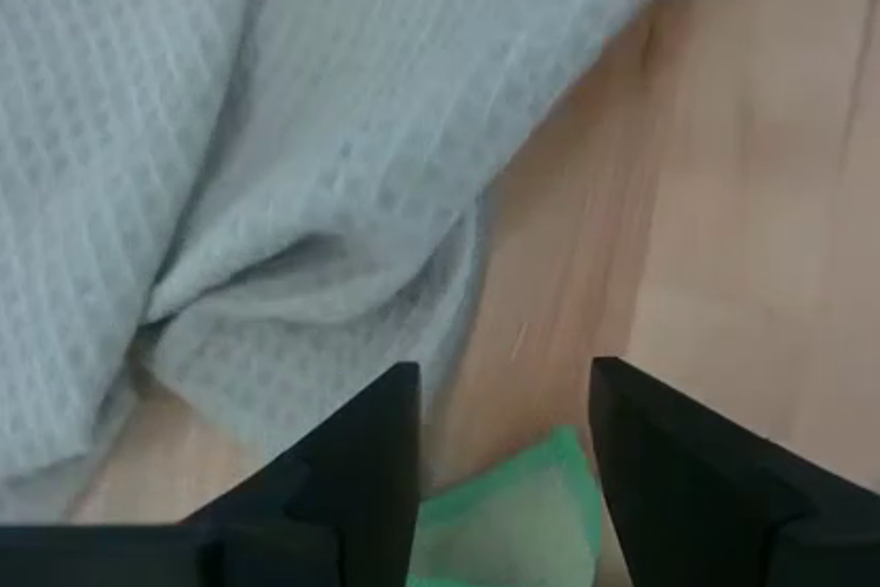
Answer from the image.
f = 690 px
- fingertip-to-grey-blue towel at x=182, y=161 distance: 124 mm.
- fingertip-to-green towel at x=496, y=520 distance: 80 mm.
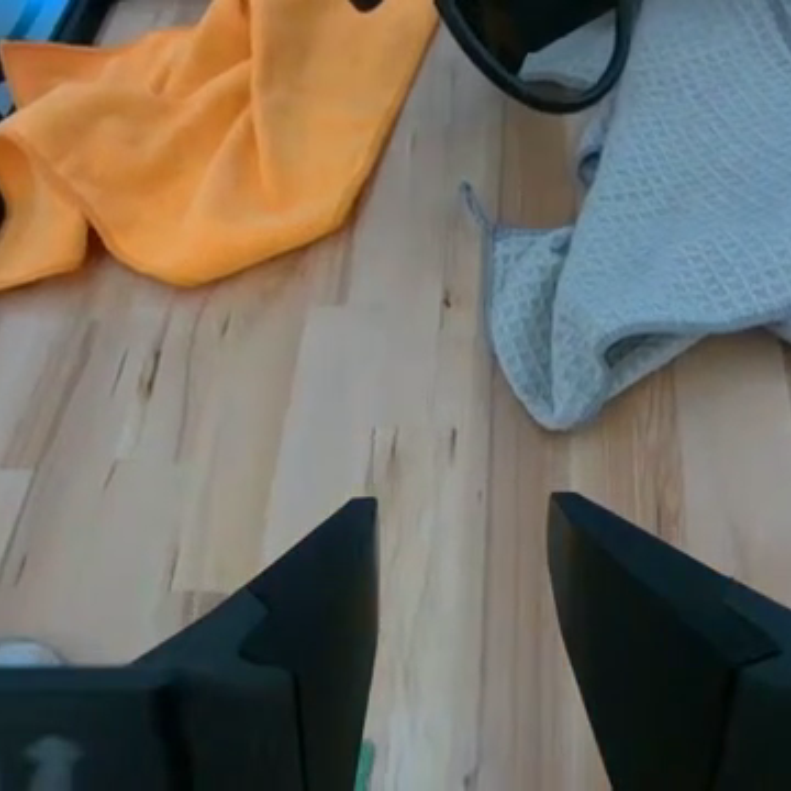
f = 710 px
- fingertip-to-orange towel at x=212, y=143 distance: 397 mm.
